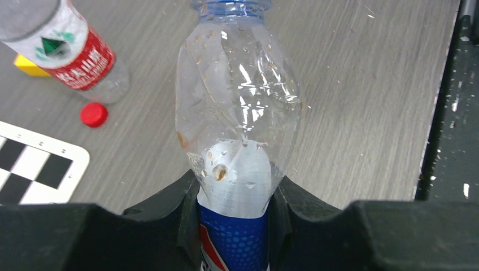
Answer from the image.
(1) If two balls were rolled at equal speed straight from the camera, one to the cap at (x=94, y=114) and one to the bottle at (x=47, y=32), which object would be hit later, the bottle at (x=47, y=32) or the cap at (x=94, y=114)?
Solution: the cap
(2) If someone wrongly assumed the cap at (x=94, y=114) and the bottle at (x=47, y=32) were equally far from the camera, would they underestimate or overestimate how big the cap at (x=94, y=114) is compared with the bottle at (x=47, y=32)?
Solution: underestimate
